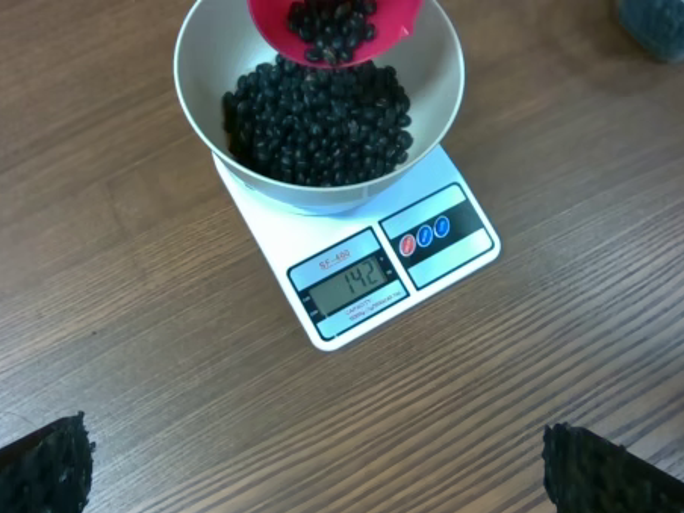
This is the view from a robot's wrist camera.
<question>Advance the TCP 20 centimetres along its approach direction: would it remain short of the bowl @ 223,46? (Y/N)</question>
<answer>Y</answer>
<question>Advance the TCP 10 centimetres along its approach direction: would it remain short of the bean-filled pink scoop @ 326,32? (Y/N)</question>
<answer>Y</answer>
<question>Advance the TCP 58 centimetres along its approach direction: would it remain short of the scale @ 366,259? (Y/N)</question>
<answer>N</answer>
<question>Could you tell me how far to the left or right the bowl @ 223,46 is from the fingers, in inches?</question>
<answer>2.7 inches left</answer>
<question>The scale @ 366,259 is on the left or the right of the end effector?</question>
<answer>right</answer>
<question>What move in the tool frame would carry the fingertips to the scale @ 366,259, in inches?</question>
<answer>1.0 inches right, 2.6 inches down, 9.3 inches forward</answer>
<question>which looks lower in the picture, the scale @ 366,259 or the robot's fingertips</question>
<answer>the robot's fingertips</answer>
